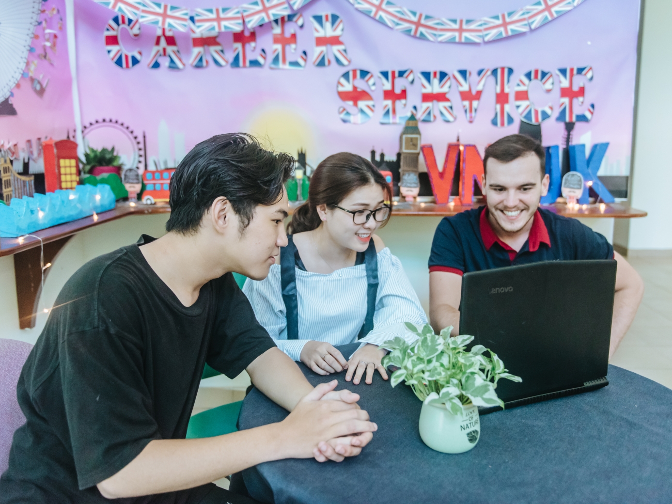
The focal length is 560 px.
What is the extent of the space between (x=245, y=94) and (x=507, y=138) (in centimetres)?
217

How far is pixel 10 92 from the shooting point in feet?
9.55

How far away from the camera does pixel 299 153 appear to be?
384 cm

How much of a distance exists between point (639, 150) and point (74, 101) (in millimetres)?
5388

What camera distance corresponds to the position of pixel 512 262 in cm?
211

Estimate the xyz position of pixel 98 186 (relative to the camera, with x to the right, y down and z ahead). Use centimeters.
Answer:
(-137, -38, 328)

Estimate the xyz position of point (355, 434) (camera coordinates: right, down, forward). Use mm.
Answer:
(38, 355, 1096)

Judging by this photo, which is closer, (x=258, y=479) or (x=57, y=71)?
(x=258, y=479)

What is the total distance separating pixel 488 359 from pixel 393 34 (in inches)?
120

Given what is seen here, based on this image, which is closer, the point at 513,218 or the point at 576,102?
the point at 513,218

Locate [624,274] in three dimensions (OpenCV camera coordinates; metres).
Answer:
(1.12, 0.09, 2.18)

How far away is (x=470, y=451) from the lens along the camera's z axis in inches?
42.7

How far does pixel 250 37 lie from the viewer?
12.2 feet

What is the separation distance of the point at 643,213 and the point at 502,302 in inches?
106

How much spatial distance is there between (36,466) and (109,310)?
0.35m

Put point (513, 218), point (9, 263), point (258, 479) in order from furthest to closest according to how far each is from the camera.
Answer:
point (9, 263), point (513, 218), point (258, 479)

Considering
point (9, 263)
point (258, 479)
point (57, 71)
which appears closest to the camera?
point (258, 479)

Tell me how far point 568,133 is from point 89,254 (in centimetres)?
326

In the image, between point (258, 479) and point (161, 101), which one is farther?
point (161, 101)

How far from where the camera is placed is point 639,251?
244 inches

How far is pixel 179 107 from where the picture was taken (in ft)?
12.4

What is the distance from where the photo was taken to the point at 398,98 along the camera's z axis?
374 cm

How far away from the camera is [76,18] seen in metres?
3.64
